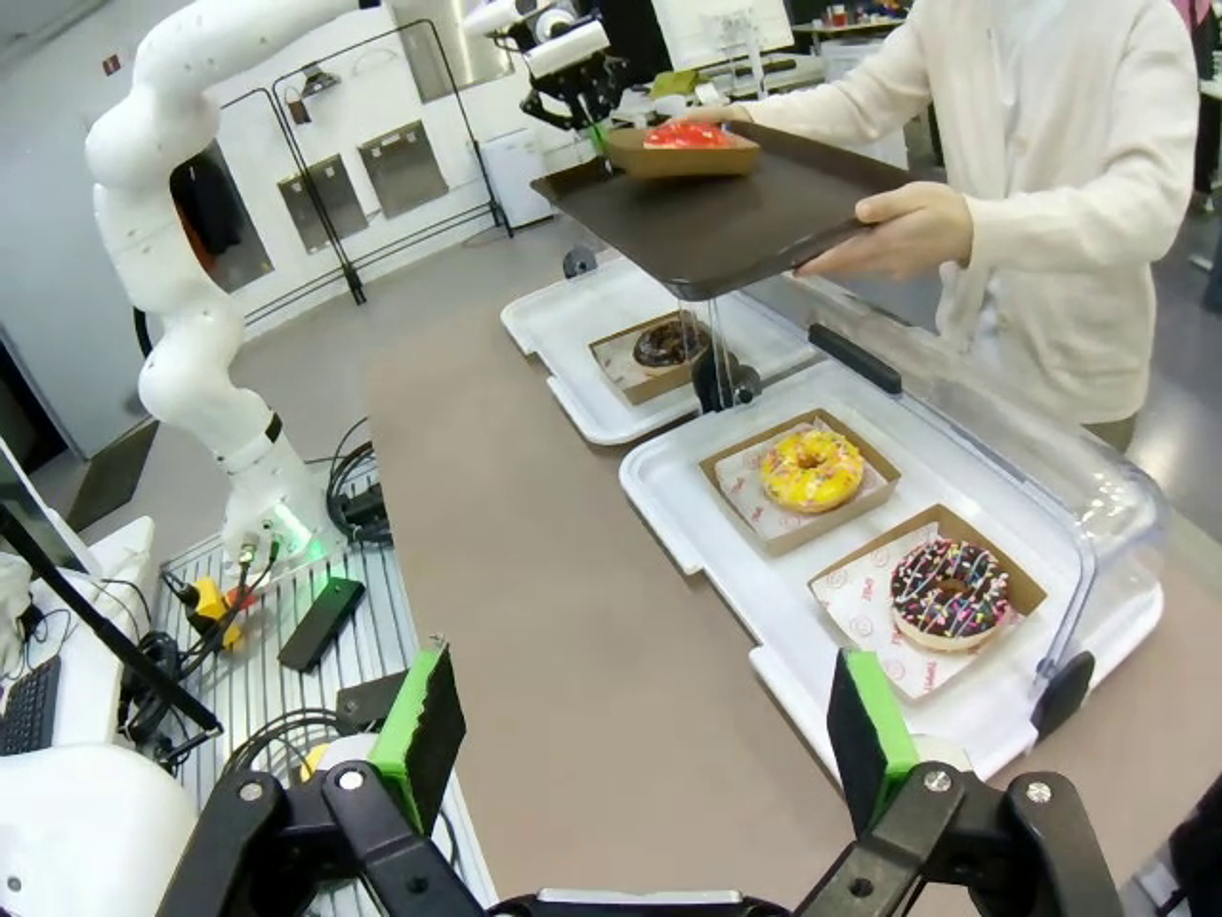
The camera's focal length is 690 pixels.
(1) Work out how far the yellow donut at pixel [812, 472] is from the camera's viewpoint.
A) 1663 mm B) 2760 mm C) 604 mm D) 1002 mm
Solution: C)
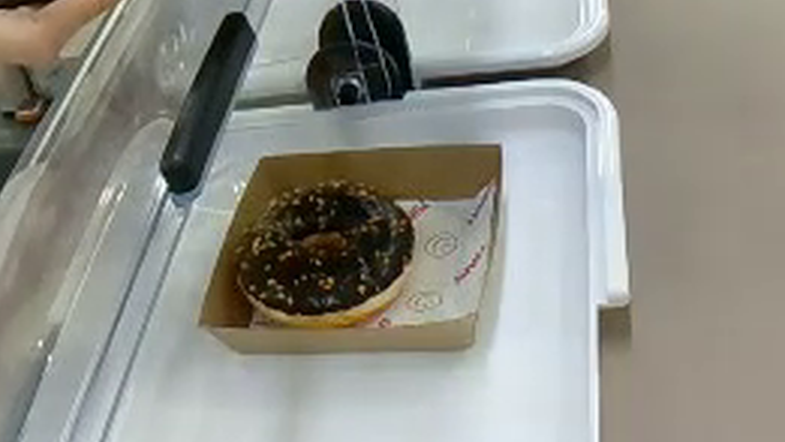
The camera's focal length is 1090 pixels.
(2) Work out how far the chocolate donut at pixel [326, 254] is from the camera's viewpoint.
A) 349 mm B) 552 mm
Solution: B)
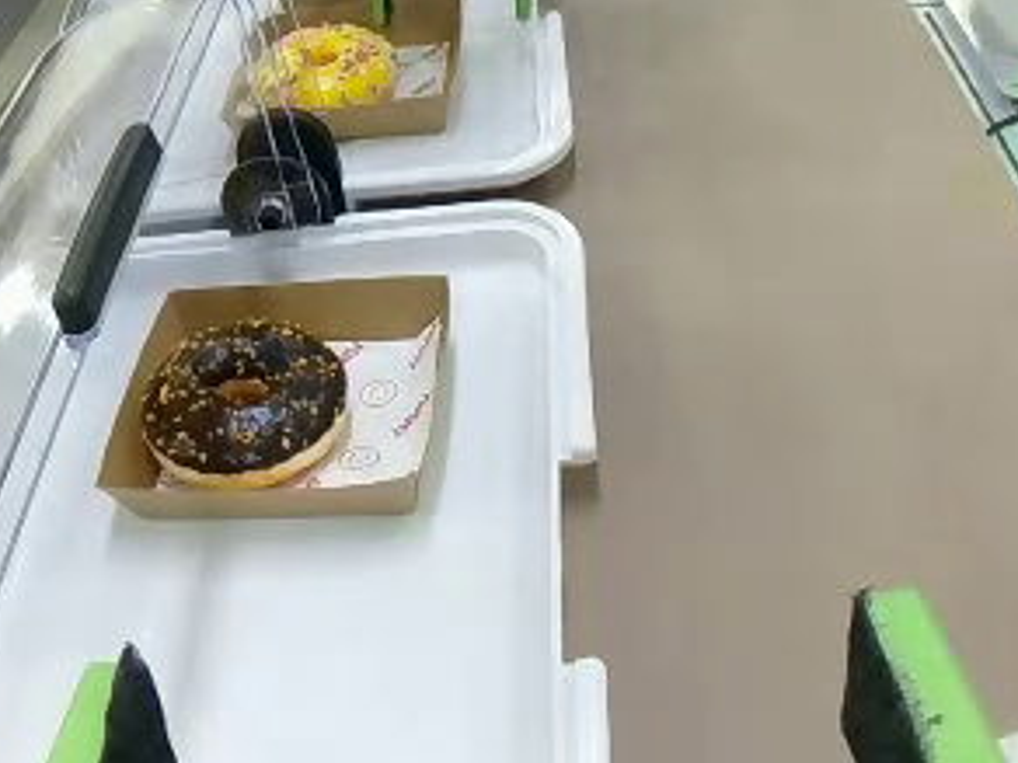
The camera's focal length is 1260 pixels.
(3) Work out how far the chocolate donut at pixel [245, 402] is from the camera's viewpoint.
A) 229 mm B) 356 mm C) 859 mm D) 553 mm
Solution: D)
